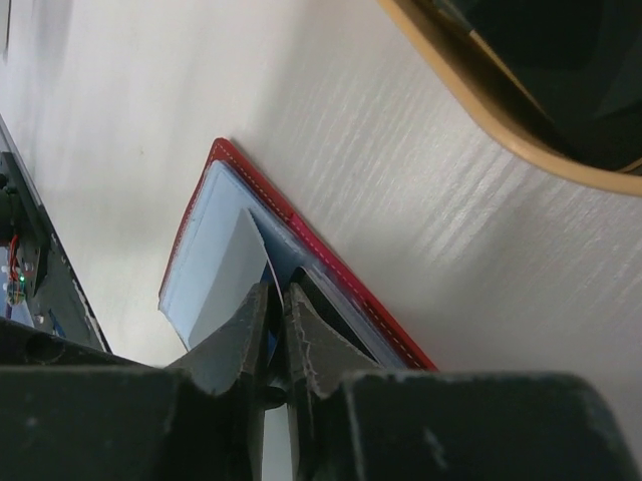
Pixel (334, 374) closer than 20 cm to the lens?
Yes

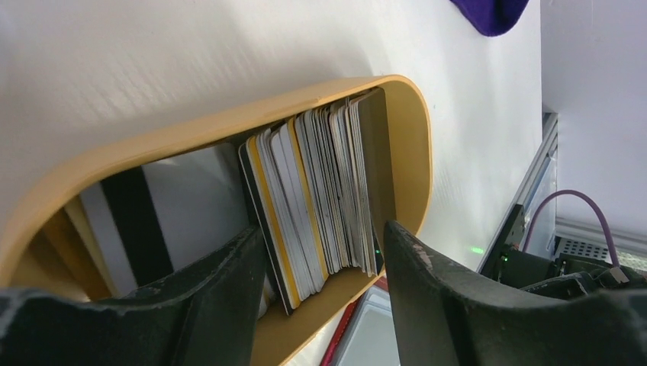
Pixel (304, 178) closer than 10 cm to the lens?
No

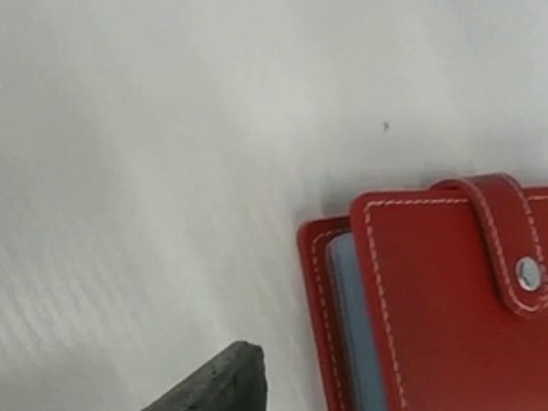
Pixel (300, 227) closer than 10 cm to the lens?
No

